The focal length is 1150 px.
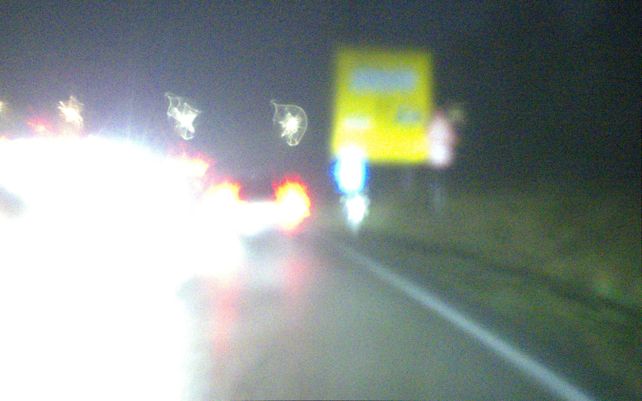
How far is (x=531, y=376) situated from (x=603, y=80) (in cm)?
1685

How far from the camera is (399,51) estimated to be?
40.8 metres

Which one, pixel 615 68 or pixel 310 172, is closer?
pixel 615 68

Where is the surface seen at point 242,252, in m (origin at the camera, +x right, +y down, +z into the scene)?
(-1.41, 1.03, 21.21)

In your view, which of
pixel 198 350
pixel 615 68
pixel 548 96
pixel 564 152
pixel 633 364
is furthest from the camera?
pixel 548 96

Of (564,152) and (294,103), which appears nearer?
(564,152)

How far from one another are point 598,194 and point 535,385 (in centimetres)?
1754

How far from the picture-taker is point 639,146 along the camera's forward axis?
23.7 m

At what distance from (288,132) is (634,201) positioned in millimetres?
19777

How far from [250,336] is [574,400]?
3.69m

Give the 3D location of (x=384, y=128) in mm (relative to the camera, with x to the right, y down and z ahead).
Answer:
(2335, -2396, 40830)

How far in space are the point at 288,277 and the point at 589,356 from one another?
31.0 metres

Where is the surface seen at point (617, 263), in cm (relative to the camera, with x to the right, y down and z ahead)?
(471, 106, 1810)

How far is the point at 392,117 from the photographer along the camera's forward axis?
4082 cm

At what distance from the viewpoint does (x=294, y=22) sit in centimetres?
4043

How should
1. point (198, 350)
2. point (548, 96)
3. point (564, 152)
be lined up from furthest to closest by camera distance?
1. point (548, 96)
2. point (564, 152)
3. point (198, 350)

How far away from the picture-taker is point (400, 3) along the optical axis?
4053cm

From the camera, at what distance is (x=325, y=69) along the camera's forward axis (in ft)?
134

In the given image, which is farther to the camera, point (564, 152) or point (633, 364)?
point (564, 152)

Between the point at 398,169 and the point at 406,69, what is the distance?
355 cm

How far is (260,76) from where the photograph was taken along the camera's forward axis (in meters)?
40.6

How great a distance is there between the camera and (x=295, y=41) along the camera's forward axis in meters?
40.6

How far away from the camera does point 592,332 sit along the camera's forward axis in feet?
37.3
